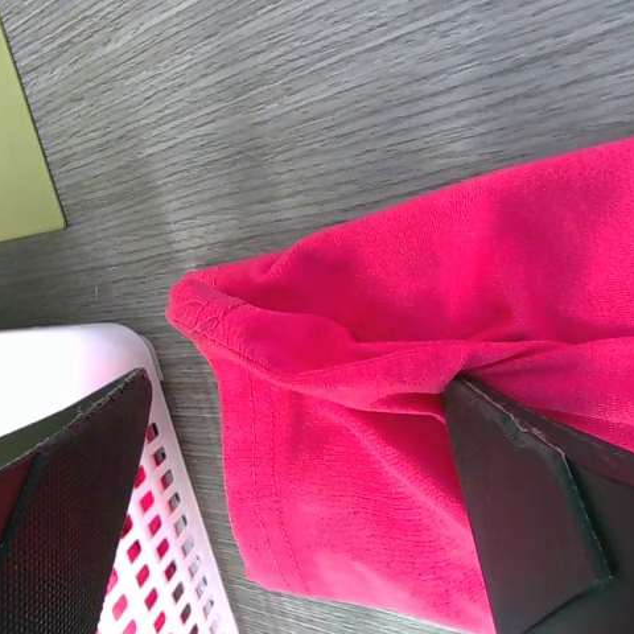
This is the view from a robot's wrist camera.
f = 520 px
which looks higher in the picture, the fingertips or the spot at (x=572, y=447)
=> the fingertips
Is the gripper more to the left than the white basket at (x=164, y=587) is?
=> no
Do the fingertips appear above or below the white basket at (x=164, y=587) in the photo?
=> above
